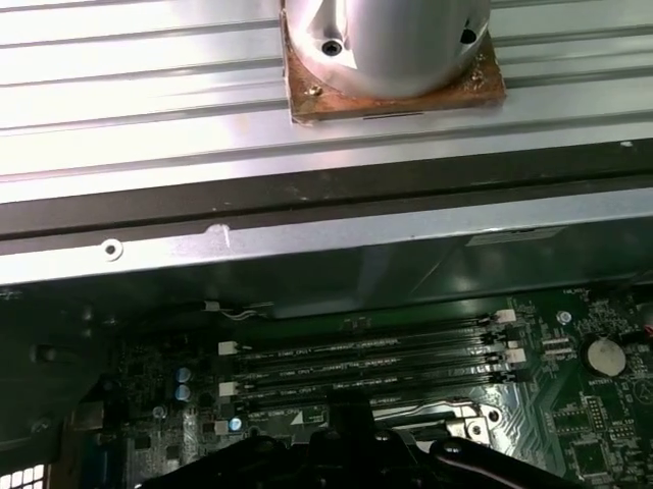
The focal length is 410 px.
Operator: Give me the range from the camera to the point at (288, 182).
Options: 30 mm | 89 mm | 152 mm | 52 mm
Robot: 89 mm
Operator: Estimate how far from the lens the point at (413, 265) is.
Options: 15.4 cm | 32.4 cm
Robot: 15.4 cm
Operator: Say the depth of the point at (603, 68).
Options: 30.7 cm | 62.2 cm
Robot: 30.7 cm
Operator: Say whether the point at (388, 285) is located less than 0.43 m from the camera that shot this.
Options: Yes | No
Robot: Yes
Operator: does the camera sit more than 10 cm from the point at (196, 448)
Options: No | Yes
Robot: Yes
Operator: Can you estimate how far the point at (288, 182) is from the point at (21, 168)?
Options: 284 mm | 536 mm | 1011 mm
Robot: 284 mm
